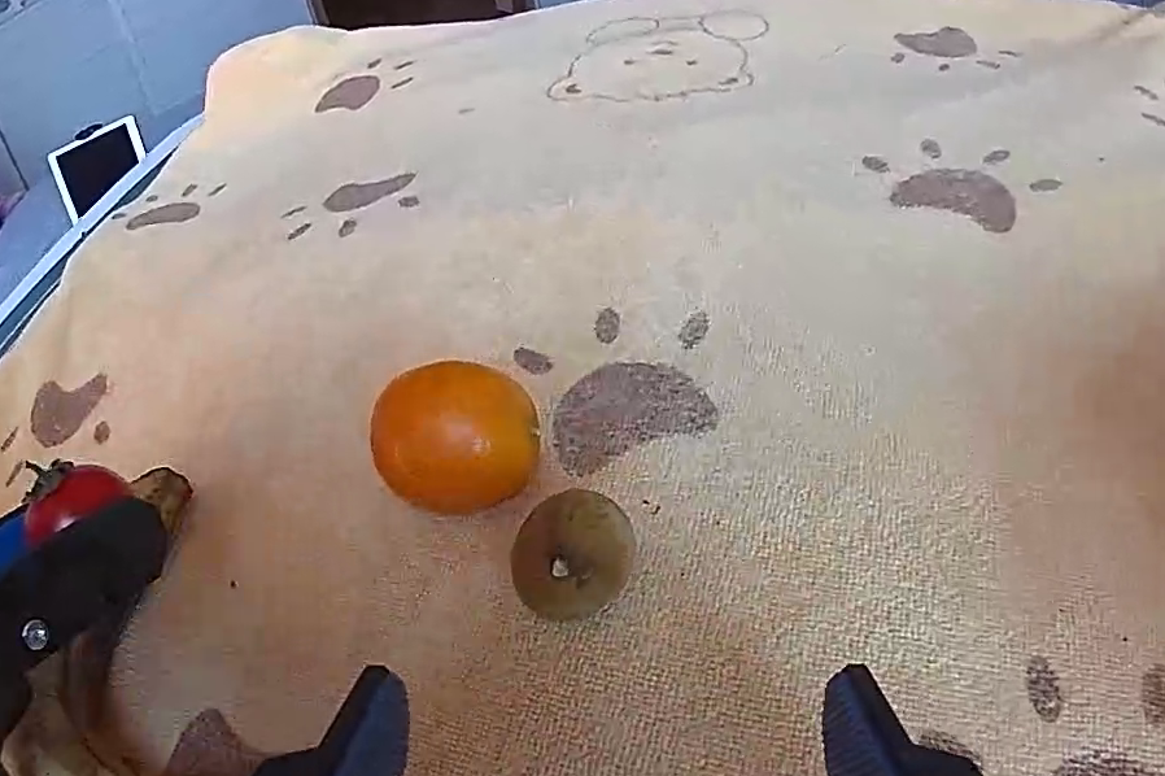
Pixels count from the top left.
Operator: Before I do anything, I need to know how wide the orange near (456, 428) is. (Unit: m) Return JSON.
Robot: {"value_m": 0.04}
Operator: In this image, is the small round brown fruit near (570, 557) narrower than 0.01 m? Return JSON.
Robot: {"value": false}
Operator: Which is closest to the camera between the orange near (456, 428) and the tomato near (66, 492)? Return JSON.
Robot: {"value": "tomato"}
